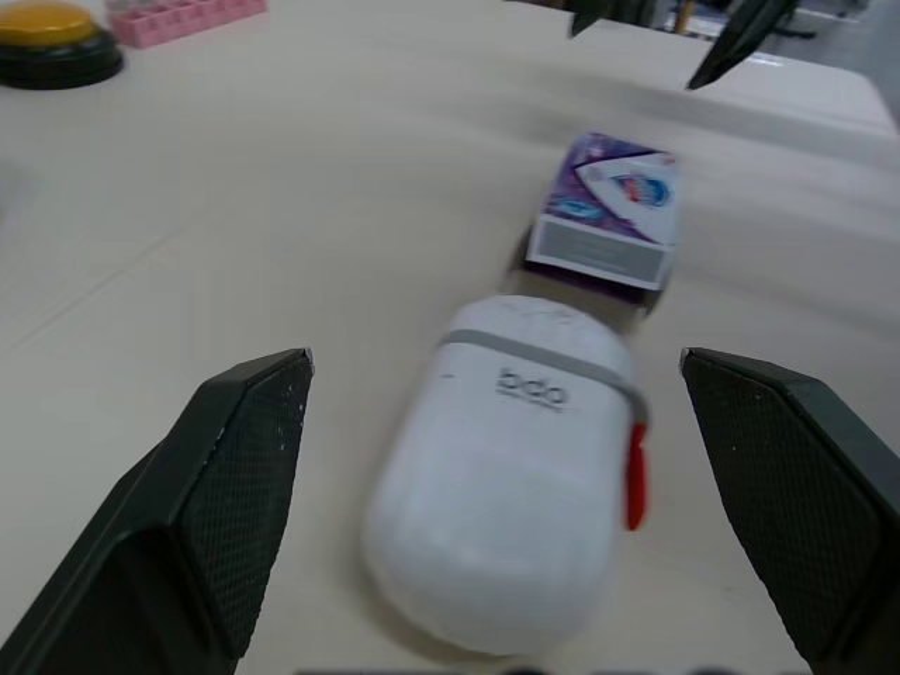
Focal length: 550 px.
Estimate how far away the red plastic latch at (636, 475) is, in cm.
15.3
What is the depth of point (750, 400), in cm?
8.0
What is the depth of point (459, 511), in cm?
12.2
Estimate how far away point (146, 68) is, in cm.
38.5
